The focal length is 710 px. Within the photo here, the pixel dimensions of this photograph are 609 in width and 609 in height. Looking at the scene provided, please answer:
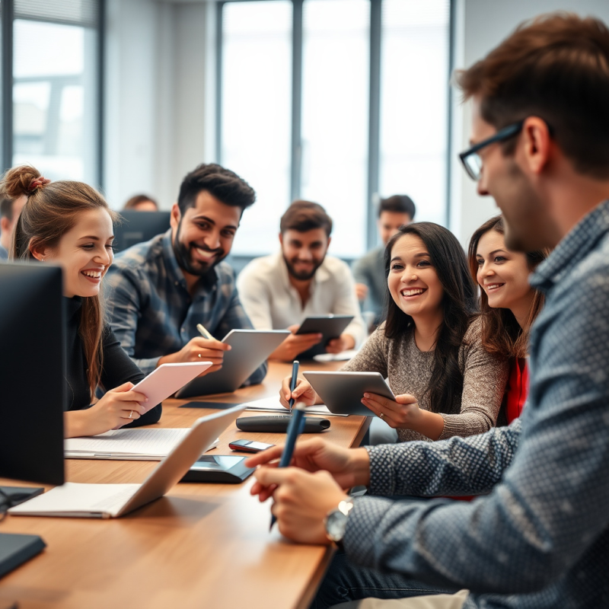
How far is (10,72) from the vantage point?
4809 millimetres

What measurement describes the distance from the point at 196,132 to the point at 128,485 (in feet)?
17.0

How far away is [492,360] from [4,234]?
8.32ft

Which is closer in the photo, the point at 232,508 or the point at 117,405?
the point at 232,508

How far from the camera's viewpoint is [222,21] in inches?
238

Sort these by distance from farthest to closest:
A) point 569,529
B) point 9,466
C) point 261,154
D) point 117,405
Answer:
point 261,154 > point 117,405 > point 9,466 > point 569,529

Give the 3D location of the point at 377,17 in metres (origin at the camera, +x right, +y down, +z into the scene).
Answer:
(0.60, -2.34, 5.77)

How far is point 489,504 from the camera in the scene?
0.78 m

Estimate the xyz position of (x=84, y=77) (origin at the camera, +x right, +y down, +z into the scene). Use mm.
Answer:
(-1699, -1758, 5469)

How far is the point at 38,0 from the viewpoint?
4.97m

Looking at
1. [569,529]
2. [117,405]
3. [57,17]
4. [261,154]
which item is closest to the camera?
[569,529]

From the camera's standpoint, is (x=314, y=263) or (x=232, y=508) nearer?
(x=232, y=508)

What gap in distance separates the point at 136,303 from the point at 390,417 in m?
1.07

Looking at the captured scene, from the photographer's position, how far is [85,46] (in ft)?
17.8

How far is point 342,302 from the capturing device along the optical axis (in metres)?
3.65

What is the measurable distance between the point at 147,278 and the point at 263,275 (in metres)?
1.09

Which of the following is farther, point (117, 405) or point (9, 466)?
point (117, 405)

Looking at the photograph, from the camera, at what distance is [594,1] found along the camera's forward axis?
4.96m

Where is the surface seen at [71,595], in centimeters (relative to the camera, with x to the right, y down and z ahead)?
(-27, 34, 82)

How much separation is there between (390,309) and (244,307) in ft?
4.37

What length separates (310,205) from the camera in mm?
3482

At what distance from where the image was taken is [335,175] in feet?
19.6

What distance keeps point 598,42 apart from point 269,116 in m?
5.42
